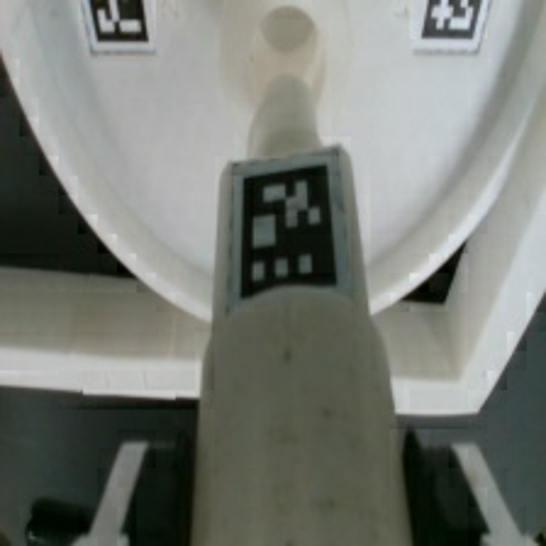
Camera distance of point (474, 196), in cm? Format: JSON -> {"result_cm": 16.8}
the depth at point (67, 279), in cm? Format: JSON -> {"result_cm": 20.9}
What is the distance between point (474, 196) and point (145, 505), measured point to point, in cm? Format: JSON -> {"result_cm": 15.1}
Can you see whether point (47, 444) or point (20, 344) is farther from the camera? Format: JSON -> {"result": "point (47, 444)"}
